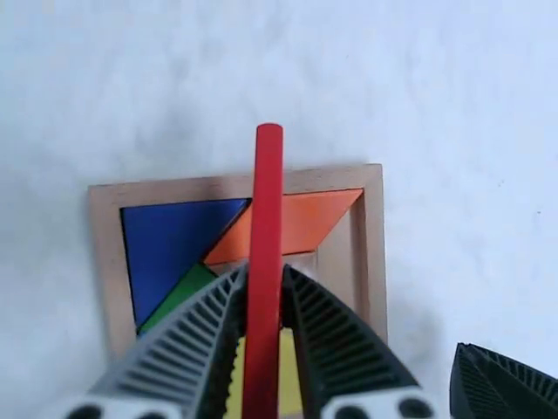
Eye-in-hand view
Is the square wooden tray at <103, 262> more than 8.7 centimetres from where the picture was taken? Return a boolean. True
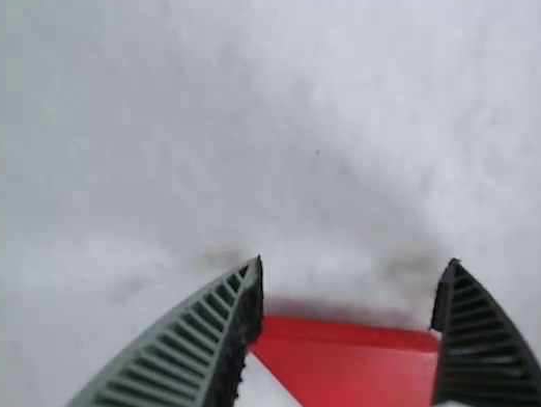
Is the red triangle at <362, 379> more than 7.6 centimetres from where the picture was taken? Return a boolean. True
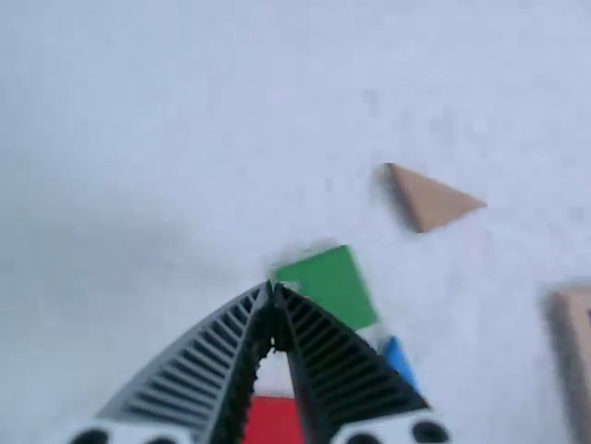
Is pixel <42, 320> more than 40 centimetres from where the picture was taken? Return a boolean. False
